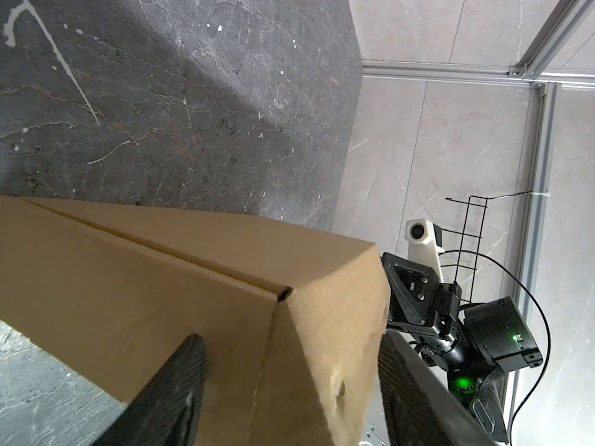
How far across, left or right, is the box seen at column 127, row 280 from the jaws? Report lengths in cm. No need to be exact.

left 6 centimeters

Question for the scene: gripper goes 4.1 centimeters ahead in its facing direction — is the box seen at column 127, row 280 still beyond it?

nope

